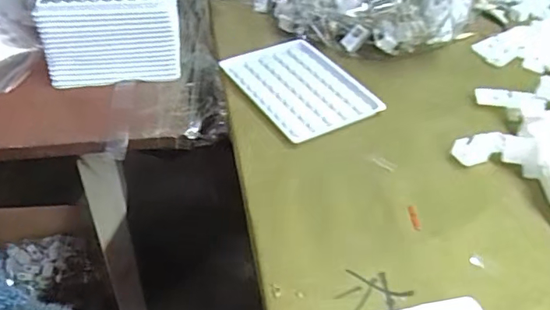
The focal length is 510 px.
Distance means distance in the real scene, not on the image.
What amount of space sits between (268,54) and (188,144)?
0.371 feet

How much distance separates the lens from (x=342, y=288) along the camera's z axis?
0.30m

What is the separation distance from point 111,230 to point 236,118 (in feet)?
0.98

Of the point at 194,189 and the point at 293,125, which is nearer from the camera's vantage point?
the point at 293,125

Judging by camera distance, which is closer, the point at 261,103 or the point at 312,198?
the point at 312,198

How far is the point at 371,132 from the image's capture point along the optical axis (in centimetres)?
40.6

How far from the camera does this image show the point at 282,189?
362mm

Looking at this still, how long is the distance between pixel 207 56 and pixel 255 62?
0.253ft

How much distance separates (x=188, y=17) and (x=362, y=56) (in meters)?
0.26

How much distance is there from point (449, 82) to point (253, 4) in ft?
0.75

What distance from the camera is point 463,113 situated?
17.28 inches

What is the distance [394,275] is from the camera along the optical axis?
0.31 m

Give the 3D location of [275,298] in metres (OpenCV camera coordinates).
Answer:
(0.000, 0.083, 0.293)

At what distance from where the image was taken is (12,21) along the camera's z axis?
1.951 feet

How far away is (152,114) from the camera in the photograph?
483mm

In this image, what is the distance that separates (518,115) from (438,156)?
0.09 meters

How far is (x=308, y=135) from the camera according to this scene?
40.0cm

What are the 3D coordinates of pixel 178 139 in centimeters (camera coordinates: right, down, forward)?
(-8.9, -1.5, 46.5)

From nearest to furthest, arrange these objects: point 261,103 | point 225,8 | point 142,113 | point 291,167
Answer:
point 291,167 → point 261,103 → point 142,113 → point 225,8

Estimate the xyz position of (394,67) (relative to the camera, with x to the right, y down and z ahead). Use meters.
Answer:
(0.116, -0.085, 0.492)

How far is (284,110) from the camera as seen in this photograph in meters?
0.42

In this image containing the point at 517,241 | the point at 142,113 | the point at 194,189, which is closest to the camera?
the point at 517,241

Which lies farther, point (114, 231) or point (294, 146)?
point (114, 231)
